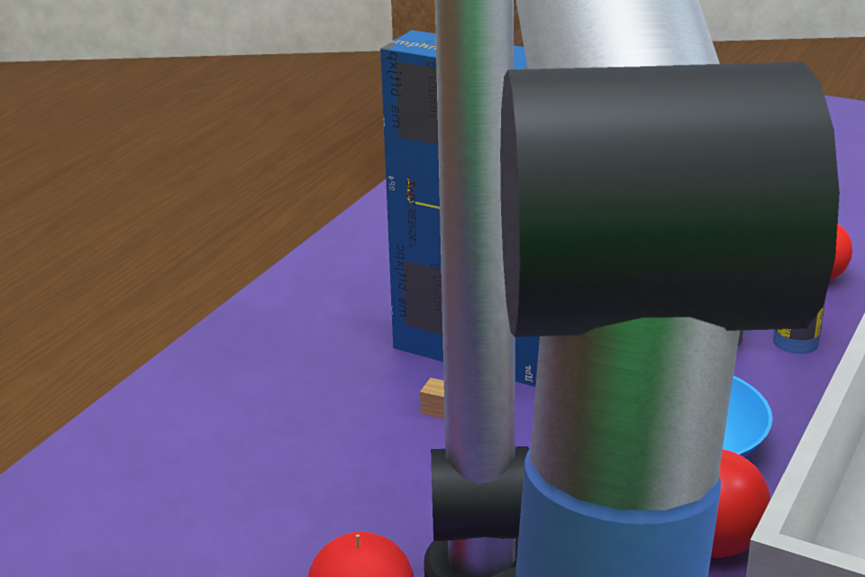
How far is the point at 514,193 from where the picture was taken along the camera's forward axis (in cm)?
28.6

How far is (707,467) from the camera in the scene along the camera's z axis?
0.312 m

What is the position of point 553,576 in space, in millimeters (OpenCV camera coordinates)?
(30, 72, 322)

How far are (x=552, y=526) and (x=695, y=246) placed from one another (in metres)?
0.085

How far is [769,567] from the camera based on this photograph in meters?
0.804

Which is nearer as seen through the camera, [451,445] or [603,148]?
[603,148]

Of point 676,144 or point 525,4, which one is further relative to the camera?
point 525,4

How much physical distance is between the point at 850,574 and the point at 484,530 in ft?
0.777

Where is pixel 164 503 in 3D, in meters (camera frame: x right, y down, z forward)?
(-0.216, 0.173, 1.036)

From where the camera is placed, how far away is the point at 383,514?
101.8cm

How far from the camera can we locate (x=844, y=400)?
944 mm

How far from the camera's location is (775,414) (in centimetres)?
112.6

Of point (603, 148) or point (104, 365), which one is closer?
point (603, 148)

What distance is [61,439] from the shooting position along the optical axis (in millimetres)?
1116

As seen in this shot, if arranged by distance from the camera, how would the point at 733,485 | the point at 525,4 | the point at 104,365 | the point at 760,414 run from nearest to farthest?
1. the point at 525,4
2. the point at 733,485
3. the point at 760,414
4. the point at 104,365

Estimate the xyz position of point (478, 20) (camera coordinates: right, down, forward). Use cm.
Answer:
(2.7, -15.9, 76.2)

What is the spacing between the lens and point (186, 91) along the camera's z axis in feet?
11.900

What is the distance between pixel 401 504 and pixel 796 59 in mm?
3045

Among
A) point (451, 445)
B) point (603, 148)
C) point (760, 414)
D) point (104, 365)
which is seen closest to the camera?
point (603, 148)

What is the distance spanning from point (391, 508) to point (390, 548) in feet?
0.451

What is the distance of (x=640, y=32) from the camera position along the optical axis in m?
0.308

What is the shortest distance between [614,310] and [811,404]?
35.75 inches

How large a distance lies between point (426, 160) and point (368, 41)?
284.4cm
